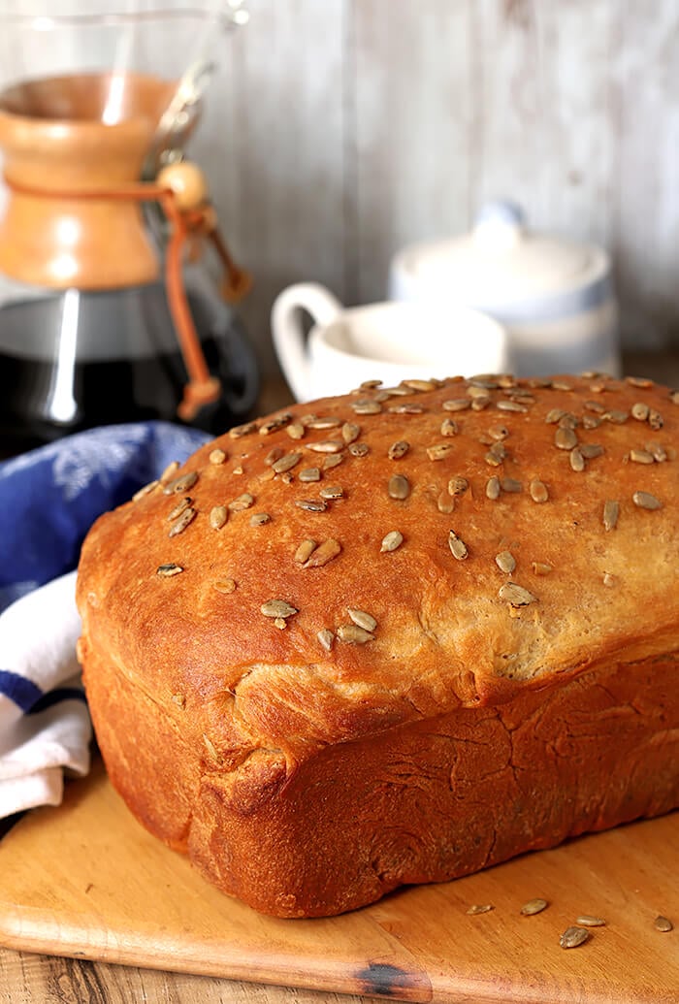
Query: need width of the pitcher handle
Use centimeters. Roughly is fine.
Result: Close to 3 cm.
Query: How long is the jar lid please in centimeters? Roughly is fine.
Result: close to 10 cm
Query: Could you tell me how long the pitcher handle is in the real world in centimeters? Roughly is fine.
Result: It comes to about 5 cm.
Query: From the camera, how far is the white ceramic jar in centimeters? Roughly is fine.
Result: I'd estimate 82 cm.
